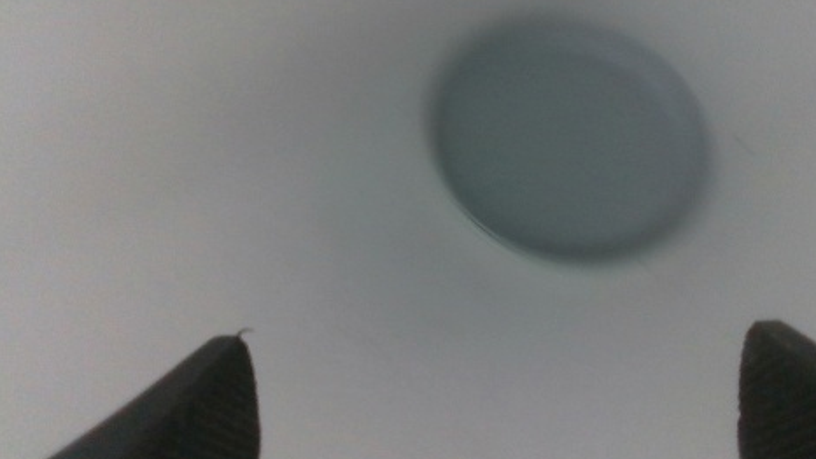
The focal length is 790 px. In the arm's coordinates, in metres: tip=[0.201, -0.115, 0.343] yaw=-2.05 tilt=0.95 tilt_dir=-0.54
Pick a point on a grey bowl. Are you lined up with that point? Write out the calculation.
Grey bowl: at (569, 134)
Going straight down, the gripper lands: below the picture
Error right in the picture ≈ 0.086 m
Error up in the picture ≈ 0.270 m
Picture right, in the arm's axes = (cos(yaw), sin(yaw)) = (cos(-2.05), sin(-2.05)) = (-0.461, -0.887)
Picture up, in the arm's axes = (-sin(yaw), cos(yaw)) = (0.887, -0.461)
Move = error right × picture right + error up × picture up = 0.086 × (-0.461, -0.887) + 0.270 × (0.887, -0.461) = (0.200, -0.201) m
Target = tip + move = (0.201, -0.115) + (0.200, -0.201) = (0.401, -0.316) m
Distance to move = √(0.200² + (-0.201)²) = 0.284 m
Lined up (within 0.02 m)? 0.284 ≥ 0.02, so no
